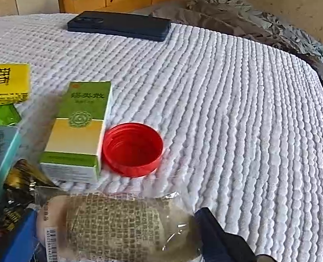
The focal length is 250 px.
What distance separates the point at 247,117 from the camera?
0.247 metres

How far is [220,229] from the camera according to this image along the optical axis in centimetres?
9.3

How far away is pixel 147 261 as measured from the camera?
92 mm

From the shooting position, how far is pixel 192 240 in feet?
0.327

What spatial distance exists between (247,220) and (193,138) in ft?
0.281

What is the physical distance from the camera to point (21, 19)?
1.296ft

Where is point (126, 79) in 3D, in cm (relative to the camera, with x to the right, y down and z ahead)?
(-3.7, -5.7, 26.7)

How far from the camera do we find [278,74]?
1.062ft

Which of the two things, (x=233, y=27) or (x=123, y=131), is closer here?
(x=123, y=131)

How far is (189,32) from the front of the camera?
37.4 centimetres

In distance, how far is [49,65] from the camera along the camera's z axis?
0.911 feet

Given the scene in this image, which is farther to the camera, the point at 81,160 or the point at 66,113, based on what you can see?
the point at 66,113

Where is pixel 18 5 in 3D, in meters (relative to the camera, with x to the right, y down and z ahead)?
(-0.827, -0.802, 1.181)

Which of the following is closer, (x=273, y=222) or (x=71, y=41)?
(x=273, y=222)

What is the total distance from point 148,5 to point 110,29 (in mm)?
1390

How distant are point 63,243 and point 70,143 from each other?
0.091 m
